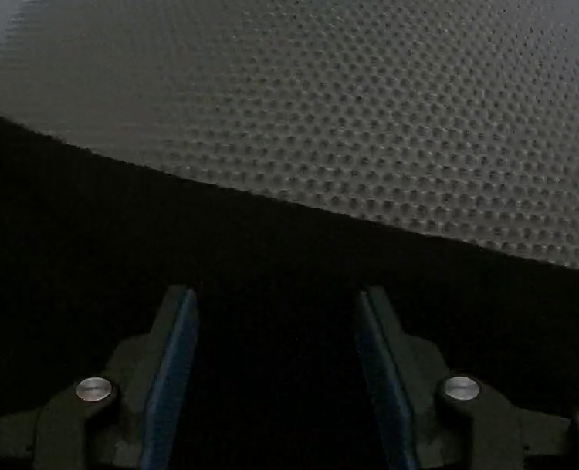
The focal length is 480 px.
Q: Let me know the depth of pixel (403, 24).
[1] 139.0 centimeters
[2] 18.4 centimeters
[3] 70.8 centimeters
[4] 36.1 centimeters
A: 2
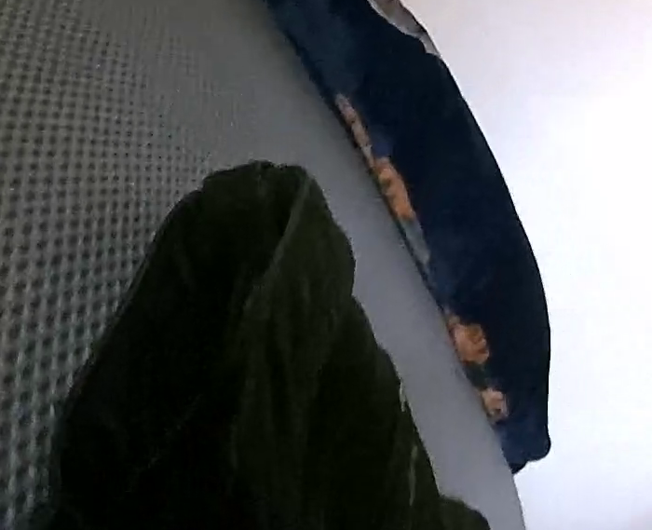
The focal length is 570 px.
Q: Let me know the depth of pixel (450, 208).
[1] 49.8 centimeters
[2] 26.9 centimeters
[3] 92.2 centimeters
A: 1
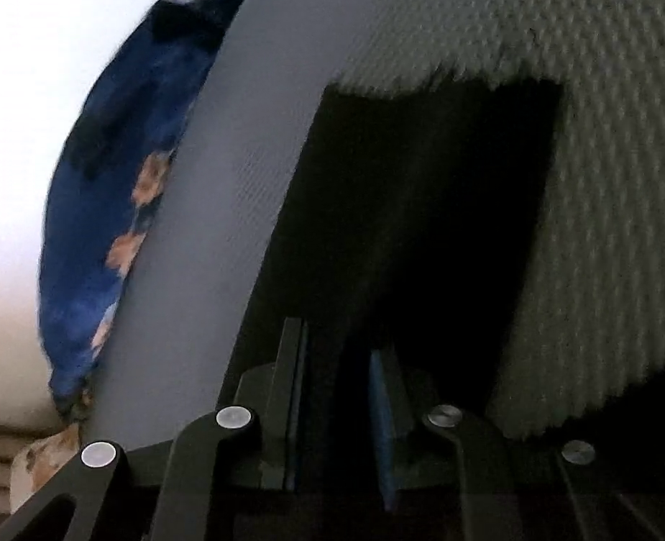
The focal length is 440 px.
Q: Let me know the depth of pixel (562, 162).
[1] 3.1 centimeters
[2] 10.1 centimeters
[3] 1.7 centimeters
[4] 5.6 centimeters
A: 2
